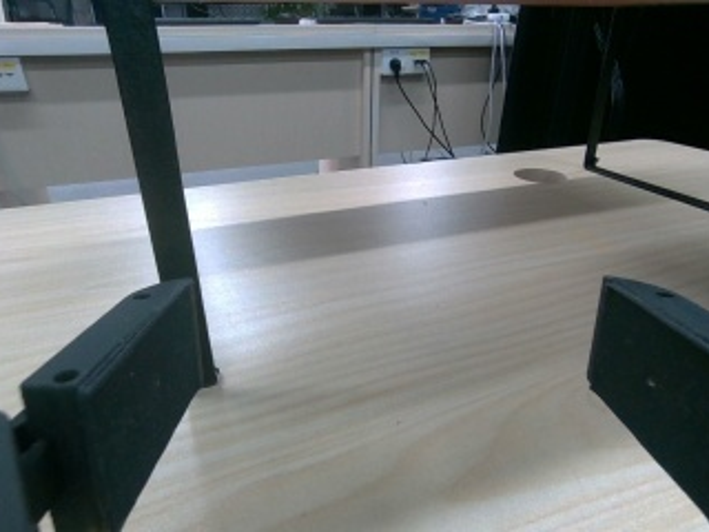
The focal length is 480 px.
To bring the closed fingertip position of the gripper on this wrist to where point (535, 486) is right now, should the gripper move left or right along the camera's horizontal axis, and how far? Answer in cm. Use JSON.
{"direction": "right", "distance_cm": 3.7}

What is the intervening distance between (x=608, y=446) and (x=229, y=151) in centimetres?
133.2

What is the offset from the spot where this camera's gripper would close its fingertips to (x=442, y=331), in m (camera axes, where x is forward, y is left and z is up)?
(0.075, -0.024, -0.018)

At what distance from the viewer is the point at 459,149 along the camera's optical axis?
1.64m

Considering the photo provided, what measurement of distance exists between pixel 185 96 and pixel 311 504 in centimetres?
129.6

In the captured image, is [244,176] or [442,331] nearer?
[442,331]

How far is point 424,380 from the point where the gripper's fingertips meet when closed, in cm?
6.0

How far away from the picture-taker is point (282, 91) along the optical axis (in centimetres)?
132.5

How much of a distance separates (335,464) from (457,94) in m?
1.57

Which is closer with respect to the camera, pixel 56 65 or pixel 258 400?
pixel 258 400

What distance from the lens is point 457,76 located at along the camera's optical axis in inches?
59.67

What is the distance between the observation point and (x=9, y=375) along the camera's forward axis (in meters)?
0.16

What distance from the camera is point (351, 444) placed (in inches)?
5.43

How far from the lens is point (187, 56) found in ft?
3.93

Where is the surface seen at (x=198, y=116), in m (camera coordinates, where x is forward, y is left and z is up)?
(1.273, 0.413, 0.396)

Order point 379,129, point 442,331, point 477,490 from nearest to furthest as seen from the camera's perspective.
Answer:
point 477,490 < point 442,331 < point 379,129

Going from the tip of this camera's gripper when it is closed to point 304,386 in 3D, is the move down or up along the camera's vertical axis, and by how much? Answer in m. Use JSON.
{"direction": "down", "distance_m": 0.032}

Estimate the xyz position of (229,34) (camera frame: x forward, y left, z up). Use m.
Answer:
(1.211, 0.316, 0.584)

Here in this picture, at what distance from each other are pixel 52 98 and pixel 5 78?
0.303ft

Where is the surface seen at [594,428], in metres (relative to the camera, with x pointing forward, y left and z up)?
(0.143, -0.072, -0.049)

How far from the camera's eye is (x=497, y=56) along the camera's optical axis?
153.0cm

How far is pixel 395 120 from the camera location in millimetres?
1508

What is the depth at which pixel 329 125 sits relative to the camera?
1.42 m

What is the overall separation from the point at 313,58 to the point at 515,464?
134.3cm

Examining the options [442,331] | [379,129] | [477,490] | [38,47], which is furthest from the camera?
[379,129]

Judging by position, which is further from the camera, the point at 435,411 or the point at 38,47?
the point at 38,47

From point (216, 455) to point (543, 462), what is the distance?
0.09 m
